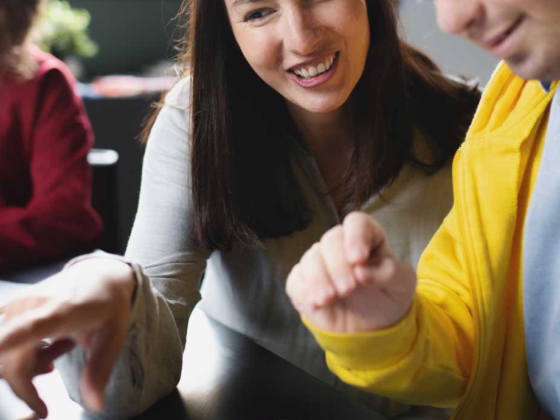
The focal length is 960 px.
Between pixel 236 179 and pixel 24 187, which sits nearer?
pixel 236 179

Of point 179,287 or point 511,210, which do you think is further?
point 179,287

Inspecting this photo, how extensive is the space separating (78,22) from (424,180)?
111 inches

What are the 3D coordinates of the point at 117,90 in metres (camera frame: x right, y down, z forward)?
(-0.67, -0.49, 3.95)

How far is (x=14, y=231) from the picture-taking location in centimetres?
195

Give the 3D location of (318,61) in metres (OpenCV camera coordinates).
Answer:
(0.06, -0.22, 1.43)

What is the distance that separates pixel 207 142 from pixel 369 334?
1.87 ft

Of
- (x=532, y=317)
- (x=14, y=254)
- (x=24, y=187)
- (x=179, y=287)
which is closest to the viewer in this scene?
(x=532, y=317)

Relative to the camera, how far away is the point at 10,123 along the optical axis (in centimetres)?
240

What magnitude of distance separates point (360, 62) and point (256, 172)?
0.24 meters

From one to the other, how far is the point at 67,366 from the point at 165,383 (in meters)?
0.11

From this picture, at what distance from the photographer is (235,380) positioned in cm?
118

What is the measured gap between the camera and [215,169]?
1434 millimetres

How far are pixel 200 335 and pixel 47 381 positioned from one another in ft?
0.84

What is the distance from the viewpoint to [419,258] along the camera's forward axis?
1496mm

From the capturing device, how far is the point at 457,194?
1.20 metres

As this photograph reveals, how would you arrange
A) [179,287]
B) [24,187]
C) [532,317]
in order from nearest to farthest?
[532,317] → [179,287] → [24,187]

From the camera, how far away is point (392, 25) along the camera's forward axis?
62.4 inches

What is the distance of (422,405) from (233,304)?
42cm

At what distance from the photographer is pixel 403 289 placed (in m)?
0.96

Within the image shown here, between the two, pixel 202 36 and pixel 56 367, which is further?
pixel 202 36

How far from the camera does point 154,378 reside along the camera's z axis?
110 cm

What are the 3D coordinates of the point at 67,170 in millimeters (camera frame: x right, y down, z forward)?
(-513, -96, 2311)
